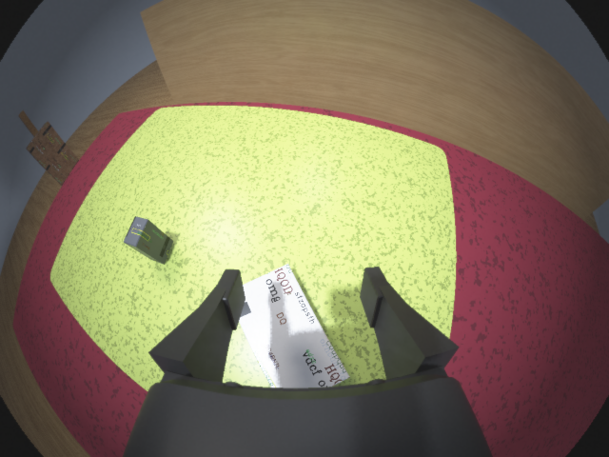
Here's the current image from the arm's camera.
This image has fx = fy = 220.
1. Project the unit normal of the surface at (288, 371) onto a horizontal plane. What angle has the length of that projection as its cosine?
Roughly 90°
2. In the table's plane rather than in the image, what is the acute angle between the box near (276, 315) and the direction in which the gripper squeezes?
Roughly 64°
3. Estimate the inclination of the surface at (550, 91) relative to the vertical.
Roughly 0°
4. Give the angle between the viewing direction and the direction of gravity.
Roughly 27°
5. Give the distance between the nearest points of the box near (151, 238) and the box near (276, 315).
Roughly 91 millimeters
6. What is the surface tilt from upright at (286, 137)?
Roughly 90°
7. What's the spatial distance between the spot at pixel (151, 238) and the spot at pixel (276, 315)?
Roughly 141 millimeters
